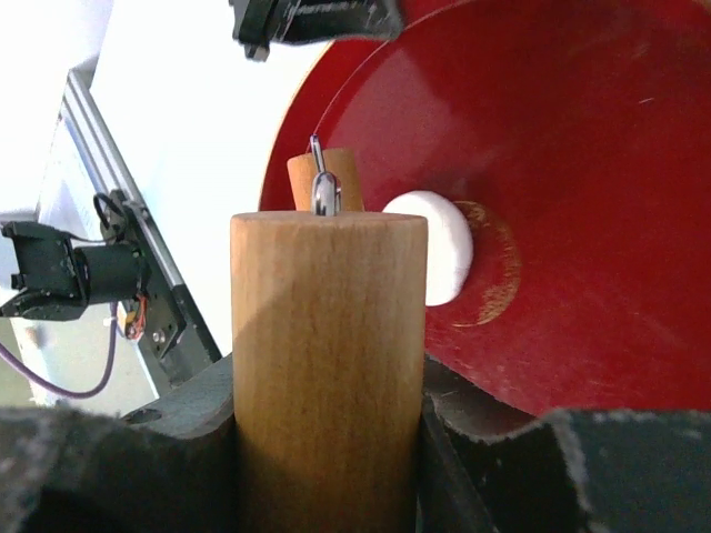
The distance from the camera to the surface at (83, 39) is 59.2 cm.
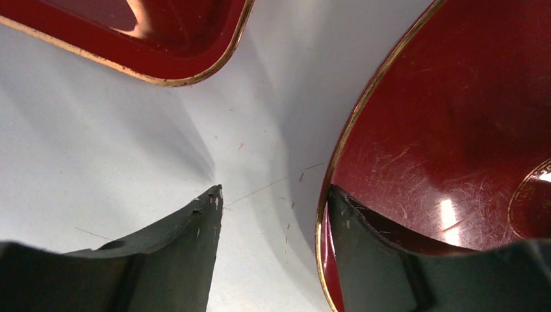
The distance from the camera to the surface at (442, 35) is 12.1 cm.
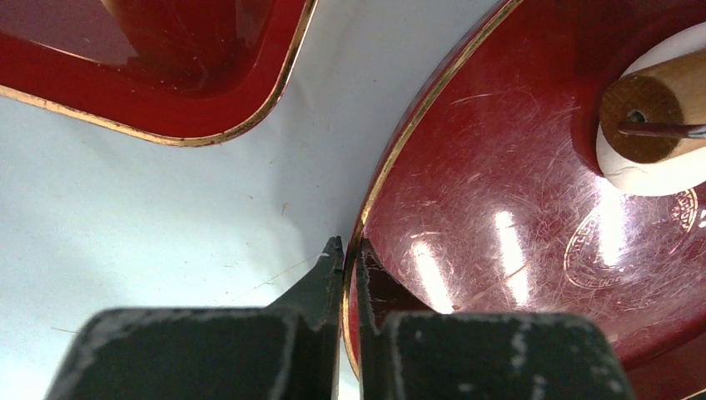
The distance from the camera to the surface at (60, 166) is 11.7 cm.
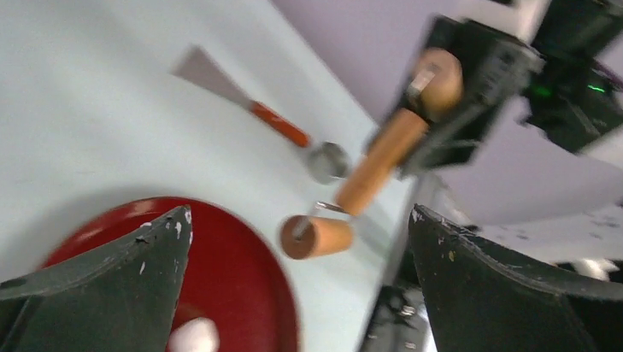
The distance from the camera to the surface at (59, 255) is 33.6 cm.
